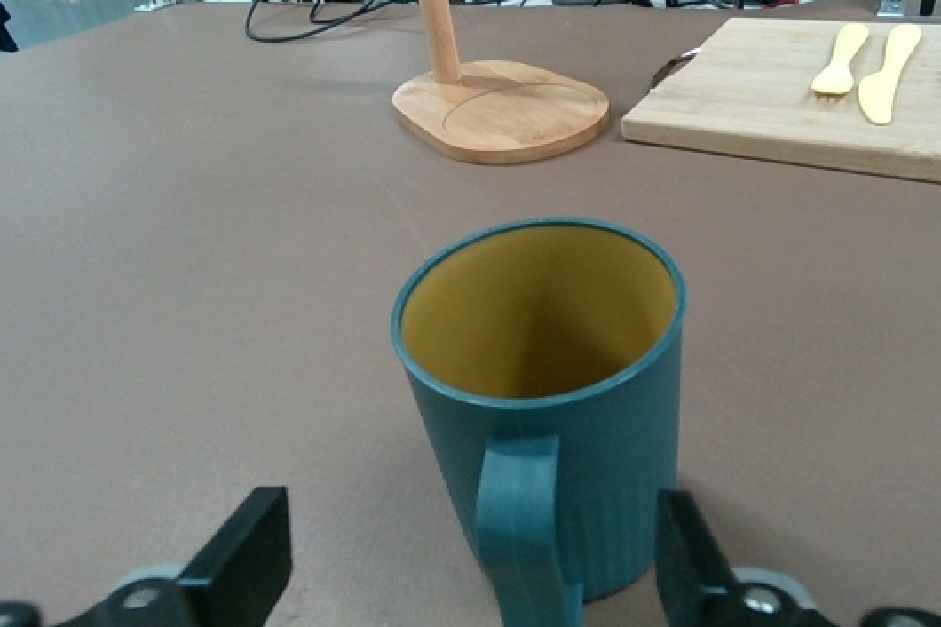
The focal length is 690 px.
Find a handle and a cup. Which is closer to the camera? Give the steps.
Handle: pixel (538, 604), depth ~ 16.9 cm
Cup: pixel (538, 329), depth ~ 25.2 cm
Comparison: 16.9 < 25.2
Answer: handle
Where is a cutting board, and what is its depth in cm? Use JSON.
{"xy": [741, 102], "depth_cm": 47.6}
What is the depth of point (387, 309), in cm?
36.2
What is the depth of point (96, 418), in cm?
32.3
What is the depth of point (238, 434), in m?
0.302
